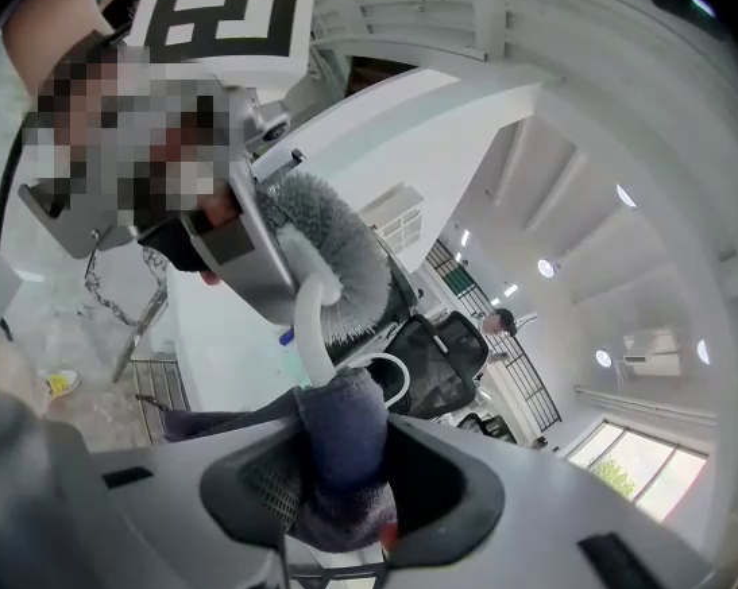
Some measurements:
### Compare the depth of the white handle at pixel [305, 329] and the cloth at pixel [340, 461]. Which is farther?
The white handle.

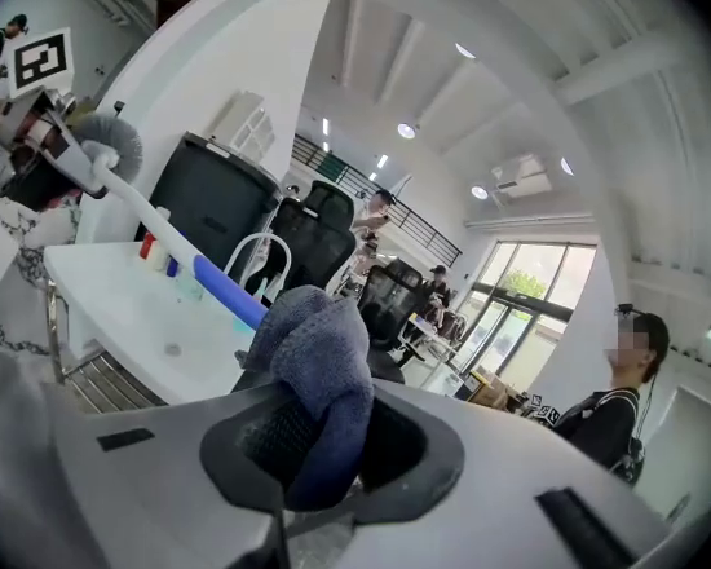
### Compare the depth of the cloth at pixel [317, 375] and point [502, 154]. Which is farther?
Point [502, 154].

